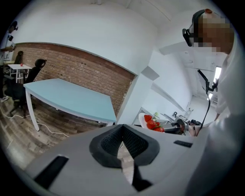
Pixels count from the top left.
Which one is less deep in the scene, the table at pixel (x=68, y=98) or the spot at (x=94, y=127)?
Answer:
The nearer one is the table at pixel (x=68, y=98).
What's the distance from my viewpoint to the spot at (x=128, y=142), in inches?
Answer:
Roughly 3.4 in from the viewpoint.
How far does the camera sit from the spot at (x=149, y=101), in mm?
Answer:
Its depth is about 1624 mm.
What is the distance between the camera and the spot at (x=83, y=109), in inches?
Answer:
Maybe 19.0 in.
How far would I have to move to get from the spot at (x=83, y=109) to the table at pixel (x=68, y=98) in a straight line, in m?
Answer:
Approximately 0.242 m.
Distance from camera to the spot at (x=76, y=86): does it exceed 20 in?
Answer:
yes
